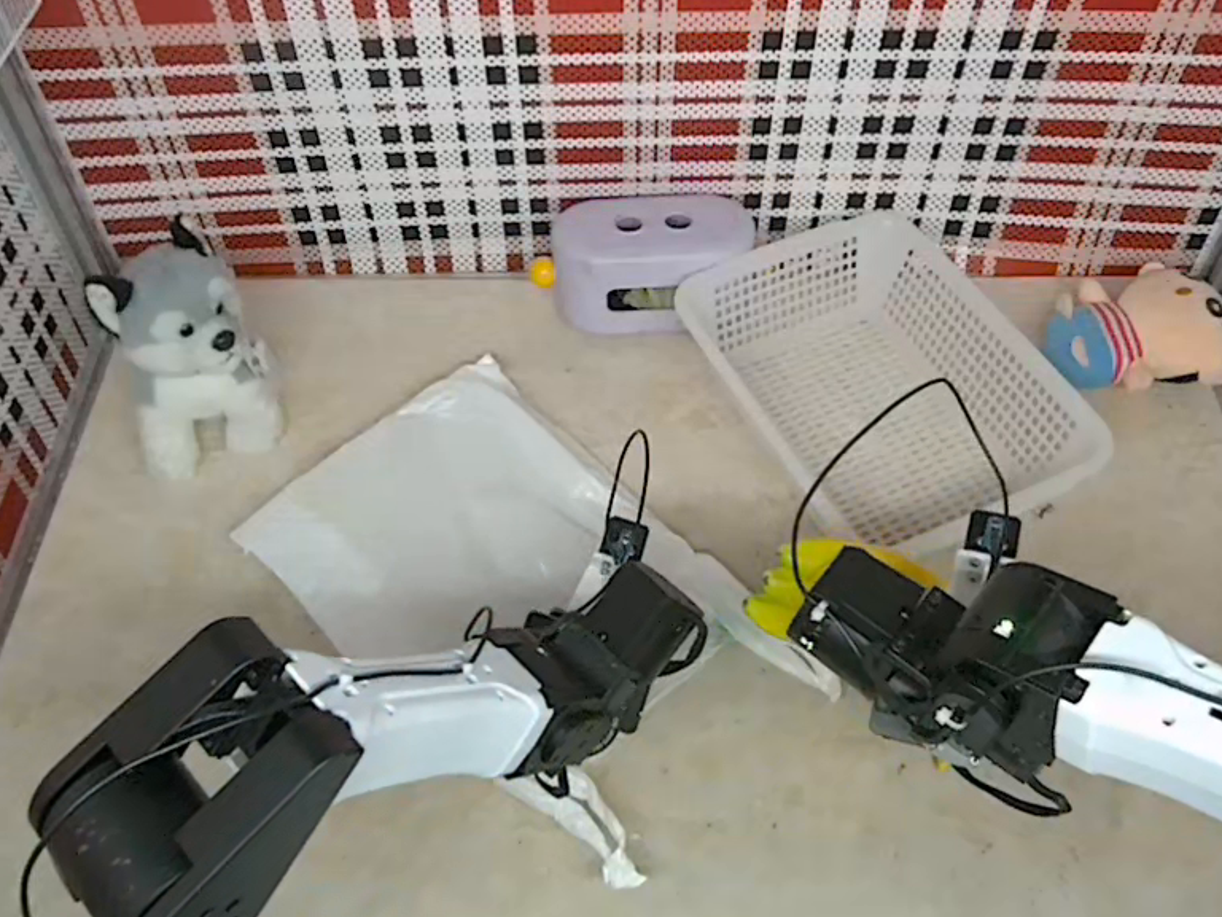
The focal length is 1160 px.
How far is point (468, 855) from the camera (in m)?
0.865
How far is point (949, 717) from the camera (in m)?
0.540
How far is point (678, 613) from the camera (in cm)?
73.9
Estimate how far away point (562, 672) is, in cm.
70.0
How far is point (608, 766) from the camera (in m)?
0.900
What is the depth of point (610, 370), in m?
1.152
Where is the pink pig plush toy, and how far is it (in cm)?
(1159, 327), 110.5 cm
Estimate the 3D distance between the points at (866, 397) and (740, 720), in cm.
35.8
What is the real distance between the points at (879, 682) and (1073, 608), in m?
0.115
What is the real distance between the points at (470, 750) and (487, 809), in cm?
30.7
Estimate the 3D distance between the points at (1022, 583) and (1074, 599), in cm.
2.4
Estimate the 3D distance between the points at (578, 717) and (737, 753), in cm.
27.7
